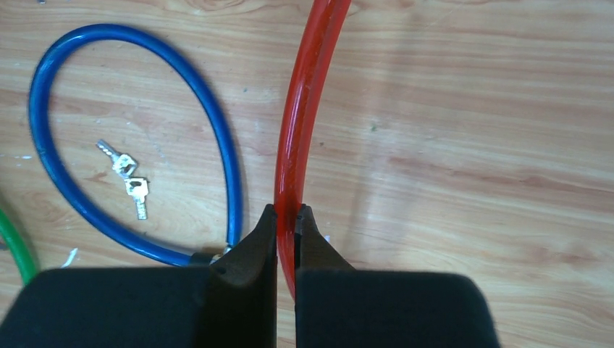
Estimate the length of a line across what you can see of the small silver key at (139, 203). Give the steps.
Real size ≈ 3.9 cm
Edges: (135, 178), (143, 219)
Size in pixels = √((143 - 135)² + (219 - 178)²) = 42 px
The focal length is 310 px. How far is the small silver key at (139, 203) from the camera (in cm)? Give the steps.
Distance = focal length × real size / size in pixels = 310 × 3.9 / 42 = 28.8 cm
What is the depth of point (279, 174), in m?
0.130
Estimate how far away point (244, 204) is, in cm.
26.8
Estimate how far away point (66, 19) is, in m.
0.252
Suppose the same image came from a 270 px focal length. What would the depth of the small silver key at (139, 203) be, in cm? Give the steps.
Distance = focal length × real size / size in pixels = 270 × 3.9 / 42 = 25.1 cm
